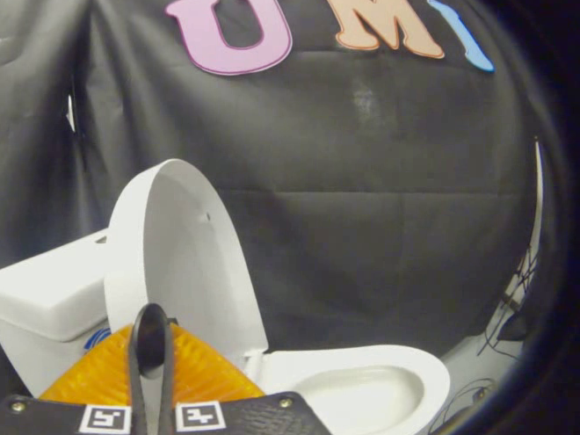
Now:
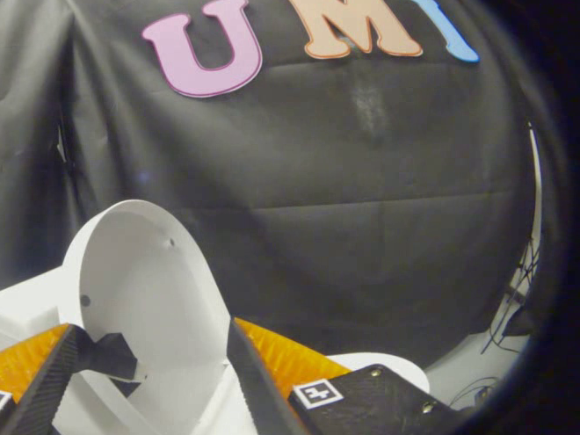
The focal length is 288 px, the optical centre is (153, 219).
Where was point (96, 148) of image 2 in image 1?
[109, 118]
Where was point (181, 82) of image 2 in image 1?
[205, 58]
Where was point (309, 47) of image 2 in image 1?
[340, 37]
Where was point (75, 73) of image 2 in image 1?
[91, 43]
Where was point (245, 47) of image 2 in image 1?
[275, 29]
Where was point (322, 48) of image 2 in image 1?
[352, 39]
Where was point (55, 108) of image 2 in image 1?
[68, 75]
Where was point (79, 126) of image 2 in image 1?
[93, 94]
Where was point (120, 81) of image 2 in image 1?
[140, 53]
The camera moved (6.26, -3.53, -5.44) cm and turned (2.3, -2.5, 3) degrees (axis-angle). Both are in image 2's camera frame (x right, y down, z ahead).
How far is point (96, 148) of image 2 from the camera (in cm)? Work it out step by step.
Same point in image 1: (109, 118)
Lens distortion: too large to triangulate
Estimated depth ≈ 74.1 cm
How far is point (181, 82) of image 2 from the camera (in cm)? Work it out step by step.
Same point in image 1: (205, 58)
Lens distortion: too large to triangulate
Estimated depth ≈ 70.0 cm
